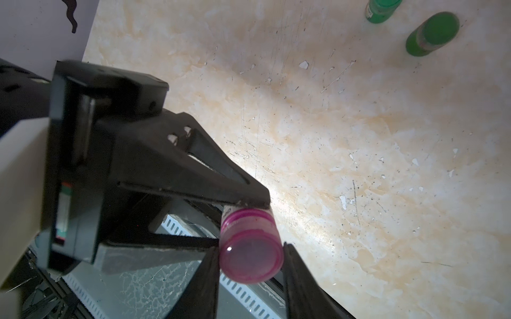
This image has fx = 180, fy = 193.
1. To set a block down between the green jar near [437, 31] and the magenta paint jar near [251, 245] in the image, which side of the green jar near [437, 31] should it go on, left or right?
Left
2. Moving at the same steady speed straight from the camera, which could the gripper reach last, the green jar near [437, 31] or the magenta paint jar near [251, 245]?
The green jar
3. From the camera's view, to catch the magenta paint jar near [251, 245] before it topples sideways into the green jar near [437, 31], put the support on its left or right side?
Right
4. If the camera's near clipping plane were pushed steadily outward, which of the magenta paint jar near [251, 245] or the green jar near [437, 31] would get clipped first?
The magenta paint jar
